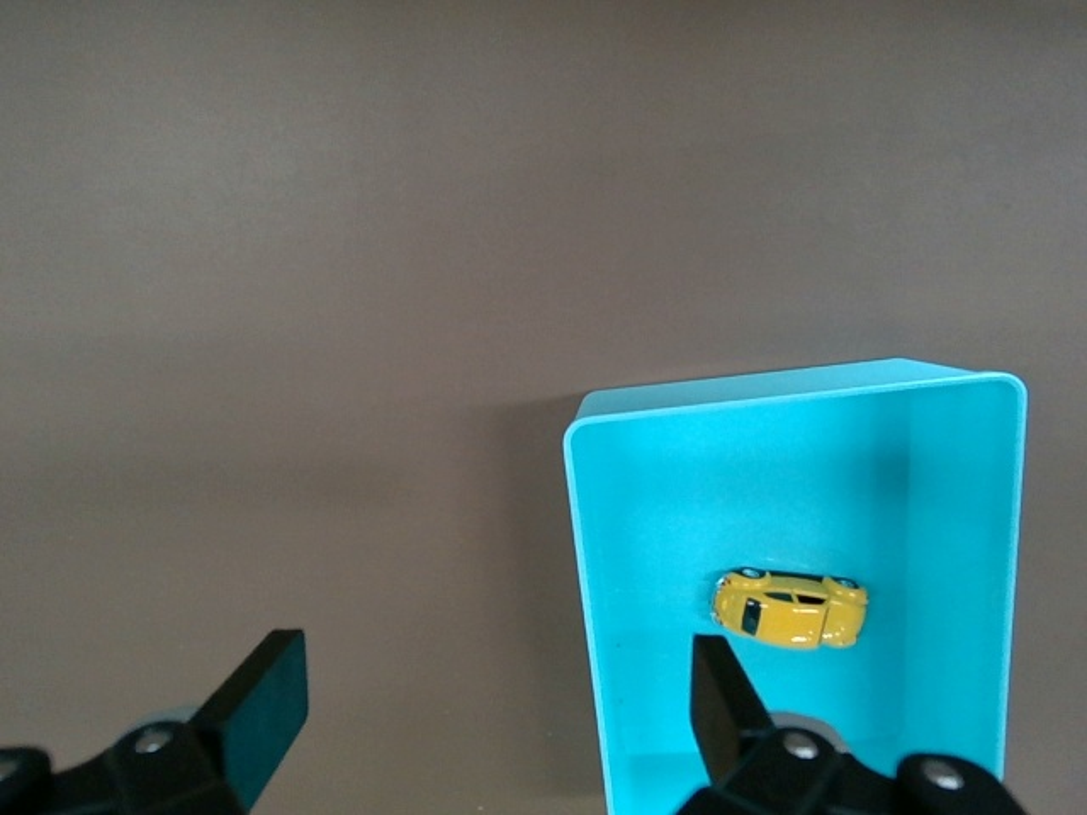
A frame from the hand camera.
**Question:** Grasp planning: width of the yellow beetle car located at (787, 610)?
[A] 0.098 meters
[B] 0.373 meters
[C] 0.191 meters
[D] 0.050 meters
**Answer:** D

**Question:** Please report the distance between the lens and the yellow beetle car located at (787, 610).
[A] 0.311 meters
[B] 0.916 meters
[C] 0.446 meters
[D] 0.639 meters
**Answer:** C

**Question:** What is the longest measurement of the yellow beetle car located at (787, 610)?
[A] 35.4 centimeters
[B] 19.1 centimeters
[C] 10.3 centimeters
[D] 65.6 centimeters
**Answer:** C

